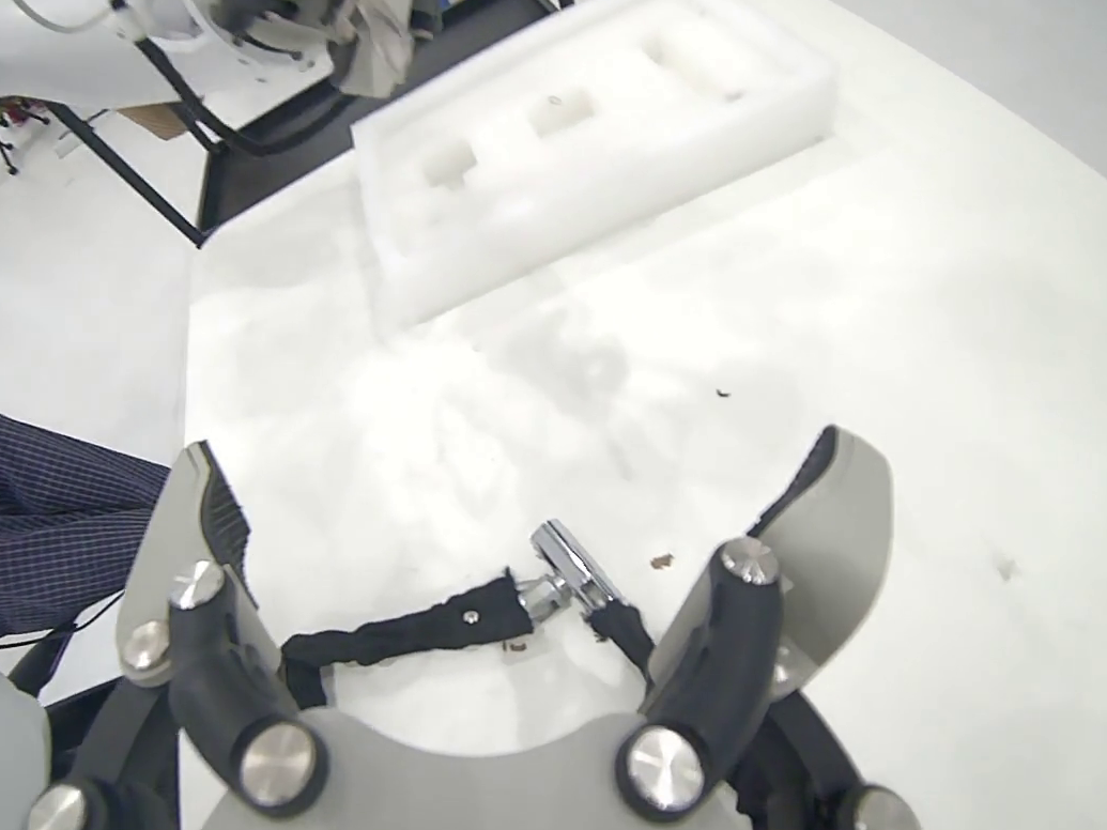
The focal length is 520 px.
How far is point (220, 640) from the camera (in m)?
0.07
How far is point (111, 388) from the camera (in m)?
1.70
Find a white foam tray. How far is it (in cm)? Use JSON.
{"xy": [597, 172], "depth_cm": 31.4}
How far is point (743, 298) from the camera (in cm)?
29.0
